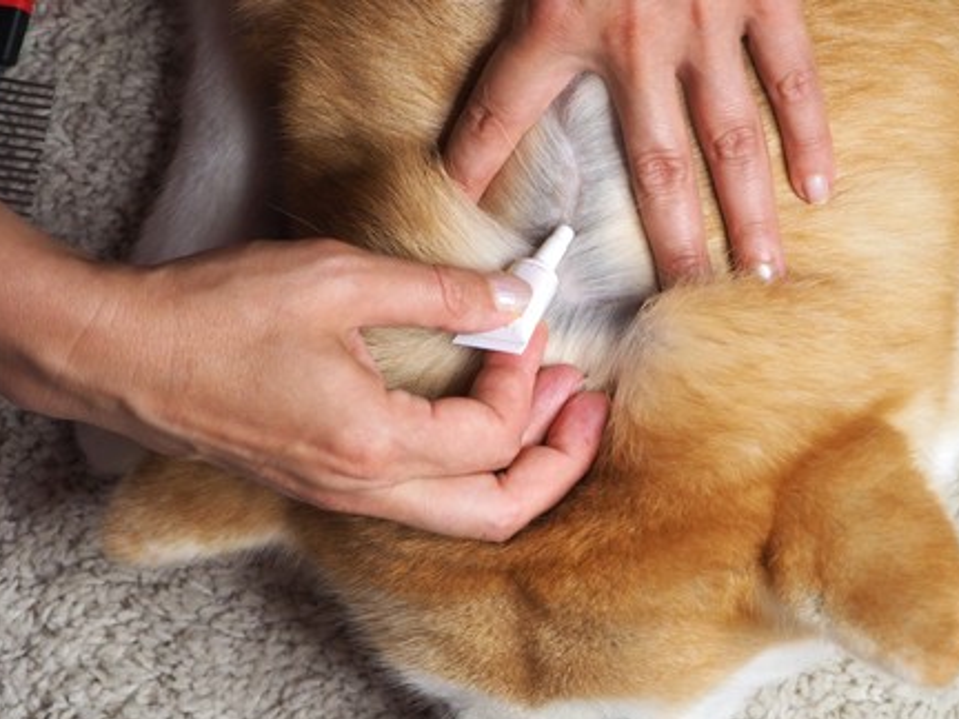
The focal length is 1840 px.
In this picture, how far from the camera is the white pipette applicator (centimeters)? -> 59.0
is the spot at (254, 631) further away than 30 centimetres from cam
Reply YES or NO. -> YES
Range to the spot at (43, 109) (centimeters)? -> 87.9
